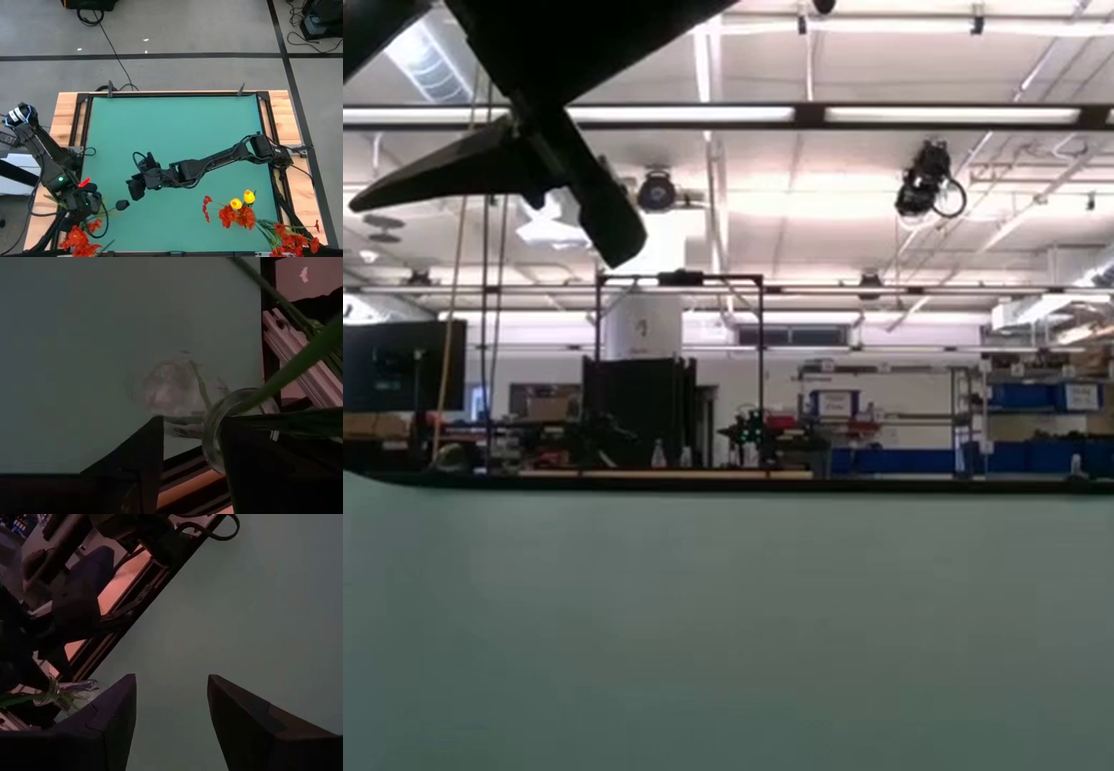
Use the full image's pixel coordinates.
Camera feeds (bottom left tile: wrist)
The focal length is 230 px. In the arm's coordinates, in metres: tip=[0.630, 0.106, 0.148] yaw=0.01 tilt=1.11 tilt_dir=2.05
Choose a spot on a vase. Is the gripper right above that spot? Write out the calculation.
Vase: pixel (68, 692)
Going straight down, the gripper lands at: (276, 731)
Offset right in the image ≈ -0.227 m
Offset up in the image ≈ 0.070 m
Image right, in the arm's axes = (cos(yaw), sin(yaw)) = (cos(0.01), sin(0.01)) = (1.000, 0.010)
Image up, in the arm's axes = (-sin(yaw), cos(yaw)) = (-0.010, 1.000)
Move = offset right × image right + offset up × image up = -0.227 × (1.000, 0.010) + 0.070 × (-0.010, 1.000) = (-0.228, 0.068) m
New position = tip + move = (0.630, 0.106) + (-0.228, 0.068) = (0.402, 0.174) m
Length of the move = √((-0.228)² + 0.068²) = 0.238 m
Lined up (within 0.02 m)? 0.238 ≥ 0.02, so no
